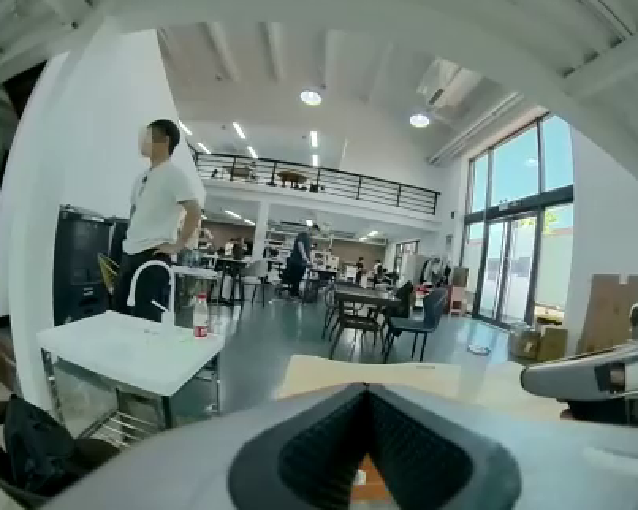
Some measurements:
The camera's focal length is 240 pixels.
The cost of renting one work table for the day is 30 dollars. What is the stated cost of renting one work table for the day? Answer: 30 dollars
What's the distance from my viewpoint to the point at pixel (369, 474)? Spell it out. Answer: Forty centimetres.
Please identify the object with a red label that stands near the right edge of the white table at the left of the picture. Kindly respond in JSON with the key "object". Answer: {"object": "bottle"}
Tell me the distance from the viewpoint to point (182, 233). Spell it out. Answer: One hundred twenty-four centimetres.
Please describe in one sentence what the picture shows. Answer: The picture shows a spacious, high-ceilinged indoor workspace with tables, chairs, several people and an upper balcony, viewed from behind a dark gripper in the foreground.
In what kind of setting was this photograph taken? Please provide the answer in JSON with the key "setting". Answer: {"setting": "large indoor workspace with a mezzanine"}
